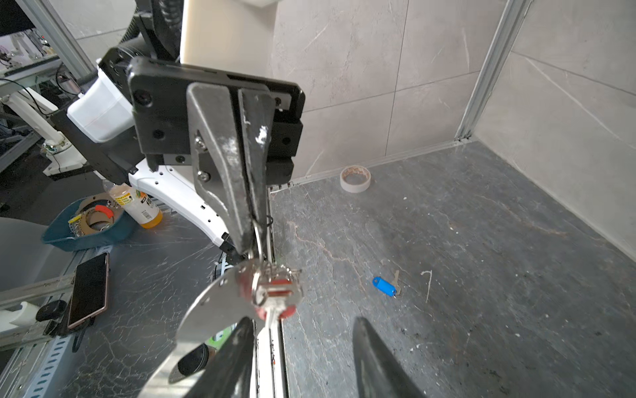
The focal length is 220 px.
Which is closer: the blue key seen at (x=384, y=286), the tape roll seen at (x=355, y=178)?
The blue key
The tape roll seen at (x=355, y=178) is how far from the blue key seen at (x=384, y=286)? Report lengths in mm.
321 mm
The tape roll seen at (x=355, y=178) — how wide is it in reality? Report lengths in mm.
93 mm
